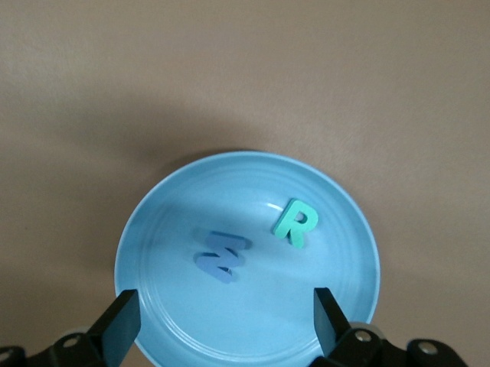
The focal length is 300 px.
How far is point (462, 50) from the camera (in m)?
0.220
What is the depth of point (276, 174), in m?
0.222
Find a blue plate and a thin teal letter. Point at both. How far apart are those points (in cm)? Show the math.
Blue plate: pixel (249, 317), depth ≈ 24.4 cm
Thin teal letter: pixel (286, 225), depth ≈ 22.5 cm
Offset in the image plane ≈ 8.4 cm
Depth offset = 24.4 − 22.5 = 1.9 cm
Total distance = √(offset in the image plane² + depth offset²) = √(8.4² + 1.9²) = 8.6 cm
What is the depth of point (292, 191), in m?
0.227
